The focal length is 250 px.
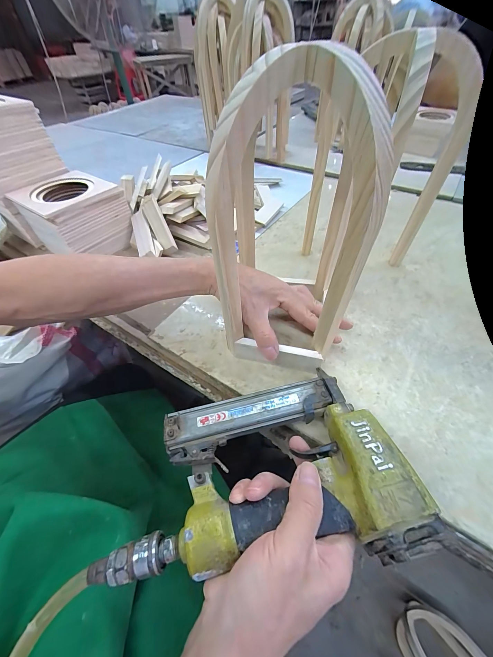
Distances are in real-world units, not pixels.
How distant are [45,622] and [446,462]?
1.065 ft

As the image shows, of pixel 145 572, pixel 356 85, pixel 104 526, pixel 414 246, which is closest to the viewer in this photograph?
pixel 356 85

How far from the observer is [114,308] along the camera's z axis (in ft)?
0.92

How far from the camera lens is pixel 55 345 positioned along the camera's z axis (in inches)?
15.88

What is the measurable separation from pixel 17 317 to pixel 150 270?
0.451 ft

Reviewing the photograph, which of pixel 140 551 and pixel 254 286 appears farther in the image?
pixel 254 286

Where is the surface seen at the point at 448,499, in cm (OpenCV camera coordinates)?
(16.9, 14.3, 21.0)

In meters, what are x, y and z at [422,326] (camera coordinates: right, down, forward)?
(0.228, -0.003, 0.326)

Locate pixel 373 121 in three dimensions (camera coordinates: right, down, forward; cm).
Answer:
(6.5, -10.6, 12.9)

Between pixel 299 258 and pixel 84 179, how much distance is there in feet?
1.30

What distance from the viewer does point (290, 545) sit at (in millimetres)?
149

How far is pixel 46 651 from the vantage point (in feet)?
0.62

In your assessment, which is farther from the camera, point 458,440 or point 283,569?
point 458,440

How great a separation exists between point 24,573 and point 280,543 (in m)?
0.23

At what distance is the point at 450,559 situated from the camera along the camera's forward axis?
700 mm

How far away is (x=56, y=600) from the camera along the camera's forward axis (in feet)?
0.55

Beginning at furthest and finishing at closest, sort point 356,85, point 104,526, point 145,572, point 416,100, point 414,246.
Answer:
1. point 414,246
2. point 104,526
3. point 416,100
4. point 145,572
5. point 356,85

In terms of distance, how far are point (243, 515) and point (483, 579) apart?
946 millimetres

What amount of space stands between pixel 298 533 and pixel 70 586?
0.16 m

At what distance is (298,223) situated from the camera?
0.50 m

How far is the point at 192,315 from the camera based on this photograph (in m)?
0.35

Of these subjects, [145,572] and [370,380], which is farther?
[370,380]

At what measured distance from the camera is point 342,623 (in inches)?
24.92
